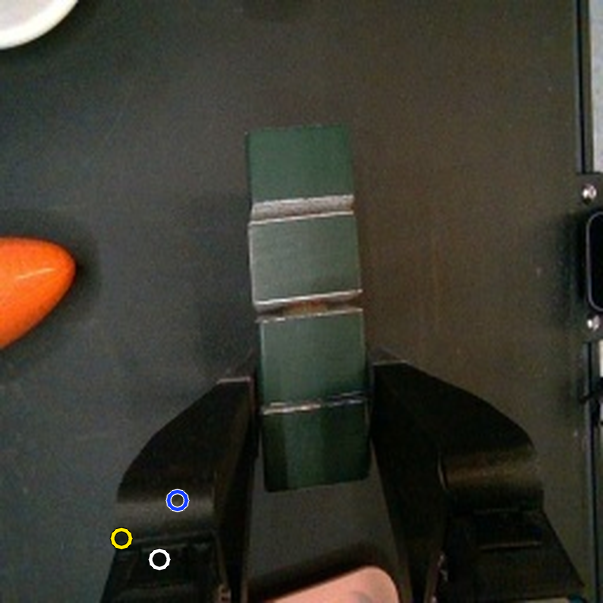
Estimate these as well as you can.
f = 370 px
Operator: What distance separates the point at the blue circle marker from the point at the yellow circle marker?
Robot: Roughly 1.2cm.
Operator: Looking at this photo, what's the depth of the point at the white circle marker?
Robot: The camera is 6.8cm from the point at the white circle marker.
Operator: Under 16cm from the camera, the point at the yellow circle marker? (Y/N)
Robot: Y.
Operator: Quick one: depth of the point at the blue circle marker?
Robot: Somewhere near 6.9cm.
